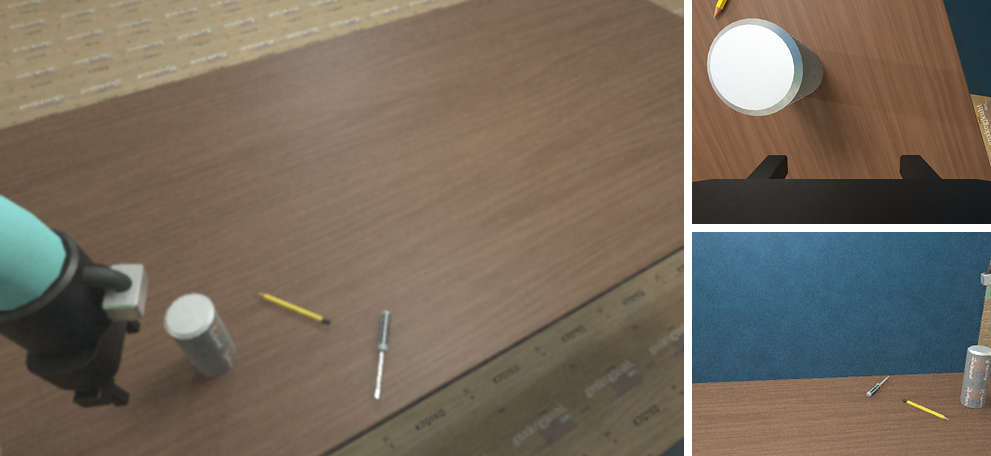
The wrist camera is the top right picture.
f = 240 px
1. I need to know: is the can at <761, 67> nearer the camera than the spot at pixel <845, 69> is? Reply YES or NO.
YES
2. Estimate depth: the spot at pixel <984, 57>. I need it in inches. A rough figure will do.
30 in
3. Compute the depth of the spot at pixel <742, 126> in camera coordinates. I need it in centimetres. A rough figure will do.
27 cm
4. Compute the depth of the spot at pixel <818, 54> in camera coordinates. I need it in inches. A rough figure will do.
10 in
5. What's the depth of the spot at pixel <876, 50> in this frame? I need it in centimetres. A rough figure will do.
25 cm
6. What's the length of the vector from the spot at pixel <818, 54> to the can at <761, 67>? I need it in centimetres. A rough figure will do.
14 cm
